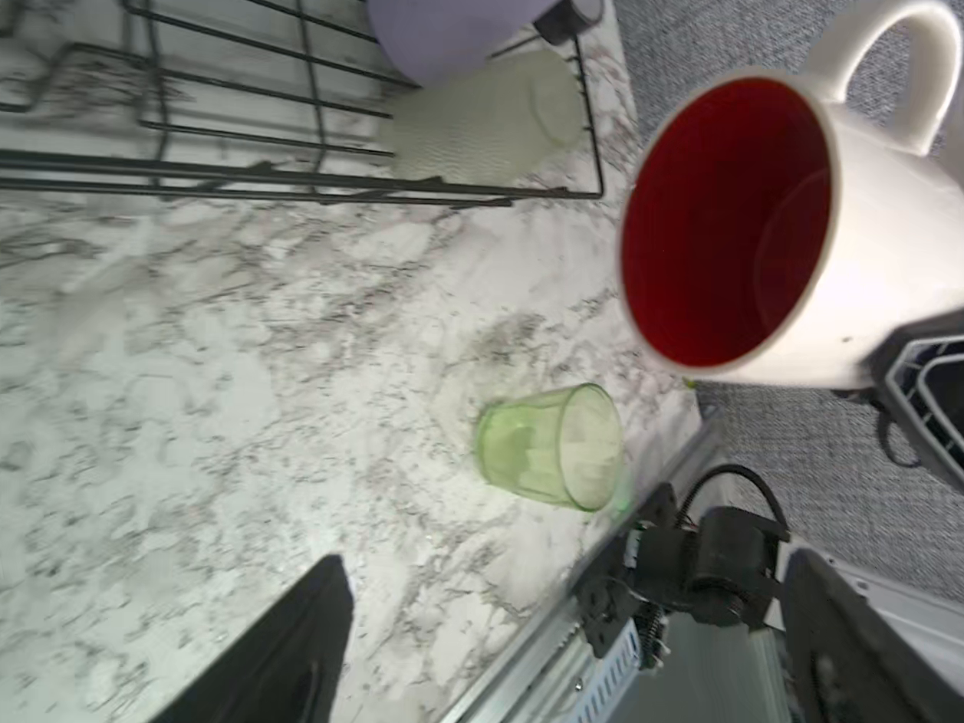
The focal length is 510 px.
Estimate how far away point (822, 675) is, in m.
0.077
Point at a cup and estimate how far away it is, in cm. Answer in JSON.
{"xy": [548, 442], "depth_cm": 33.7}
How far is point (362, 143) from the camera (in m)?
0.352
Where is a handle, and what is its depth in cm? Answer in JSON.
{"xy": [890, 7], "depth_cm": 13.2}
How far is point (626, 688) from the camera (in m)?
0.500
